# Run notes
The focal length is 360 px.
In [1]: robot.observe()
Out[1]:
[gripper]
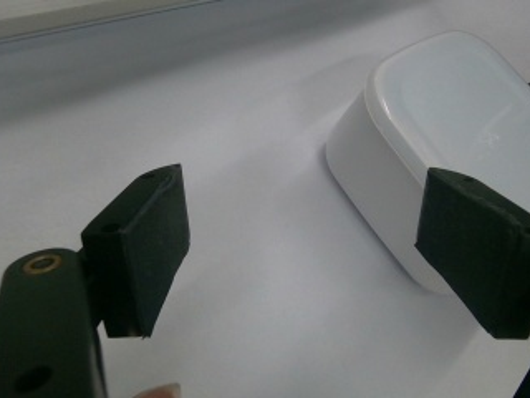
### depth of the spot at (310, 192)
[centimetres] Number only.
20.1

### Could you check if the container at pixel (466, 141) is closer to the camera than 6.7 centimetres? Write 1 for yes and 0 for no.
0

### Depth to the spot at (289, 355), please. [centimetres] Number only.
16.1

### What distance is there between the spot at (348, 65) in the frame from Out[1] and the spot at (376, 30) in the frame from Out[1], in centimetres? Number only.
5.7

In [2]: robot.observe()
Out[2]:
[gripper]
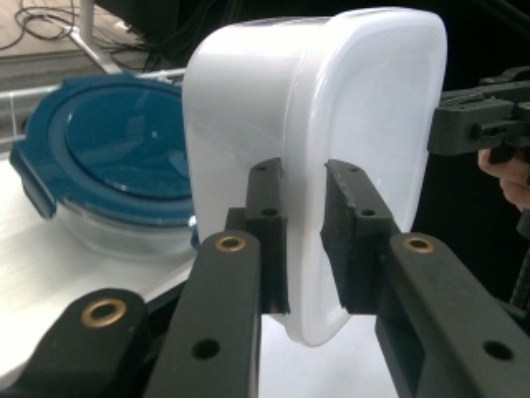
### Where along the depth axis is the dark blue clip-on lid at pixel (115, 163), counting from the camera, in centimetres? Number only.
22.6

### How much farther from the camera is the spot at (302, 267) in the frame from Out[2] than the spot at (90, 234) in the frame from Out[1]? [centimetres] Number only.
4.9

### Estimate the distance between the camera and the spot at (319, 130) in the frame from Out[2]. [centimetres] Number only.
11.0

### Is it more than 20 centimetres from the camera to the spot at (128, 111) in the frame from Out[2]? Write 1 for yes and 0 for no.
1

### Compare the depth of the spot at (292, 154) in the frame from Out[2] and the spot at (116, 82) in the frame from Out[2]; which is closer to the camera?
spot at (292, 154) in the frame from Out[2]

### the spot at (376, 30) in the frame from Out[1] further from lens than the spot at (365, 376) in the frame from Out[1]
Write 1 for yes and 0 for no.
1

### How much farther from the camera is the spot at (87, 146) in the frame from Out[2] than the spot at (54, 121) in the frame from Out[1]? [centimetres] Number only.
5.4

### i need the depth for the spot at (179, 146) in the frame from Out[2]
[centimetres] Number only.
25.9

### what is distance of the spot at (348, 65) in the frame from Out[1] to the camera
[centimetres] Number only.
25.7

